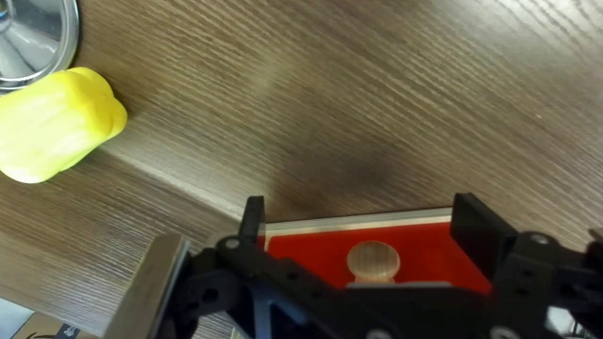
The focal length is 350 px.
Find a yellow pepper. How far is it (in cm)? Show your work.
Position in the image: (63, 114)
Edges: (37, 82), (73, 164)
Span in the image = √((73 − 37)² + (164 − 82)²) = 90 px
Physical span ≈ 4.2 cm
Distance = focal length × physical span / span in the image = 350 × 4.2 / 90 = 16.3 cm
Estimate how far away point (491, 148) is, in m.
0.19
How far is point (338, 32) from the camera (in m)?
0.17
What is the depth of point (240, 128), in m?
0.20
